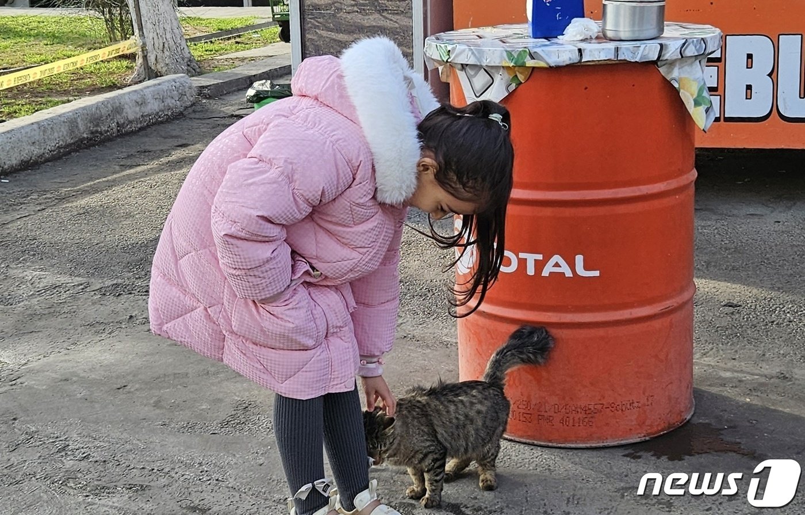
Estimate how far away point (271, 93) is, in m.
7.34
